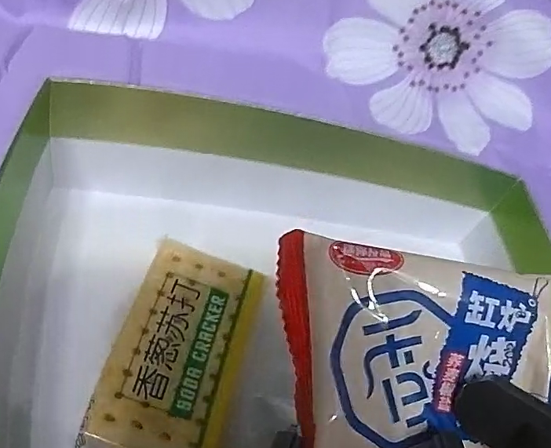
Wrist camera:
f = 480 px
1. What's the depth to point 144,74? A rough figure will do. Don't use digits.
Thirty-four centimetres.
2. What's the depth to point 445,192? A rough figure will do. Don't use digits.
Twenty-eight centimetres.
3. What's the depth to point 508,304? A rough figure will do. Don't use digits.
Twelve centimetres.
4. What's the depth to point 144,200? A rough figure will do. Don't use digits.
Twenty-six centimetres.
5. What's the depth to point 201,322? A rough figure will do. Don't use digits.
Twenty centimetres.
